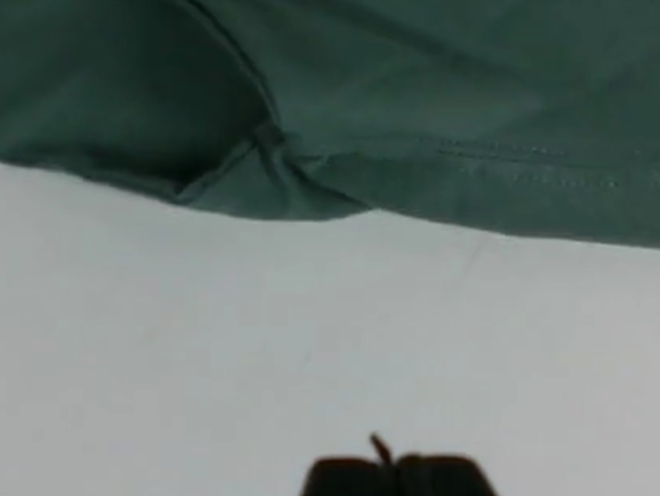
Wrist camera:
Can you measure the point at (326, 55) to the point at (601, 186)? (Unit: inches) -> About 2.8 inches, straight-line.
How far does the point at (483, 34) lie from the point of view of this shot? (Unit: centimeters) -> Estimated at 33.9 centimeters.
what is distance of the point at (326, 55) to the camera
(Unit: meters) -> Its depth is about 0.338 meters.
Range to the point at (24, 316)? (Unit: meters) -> 0.363 meters or so.
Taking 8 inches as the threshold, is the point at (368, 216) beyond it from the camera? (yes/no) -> yes
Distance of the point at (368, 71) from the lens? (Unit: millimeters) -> Approximately 337 millimeters.
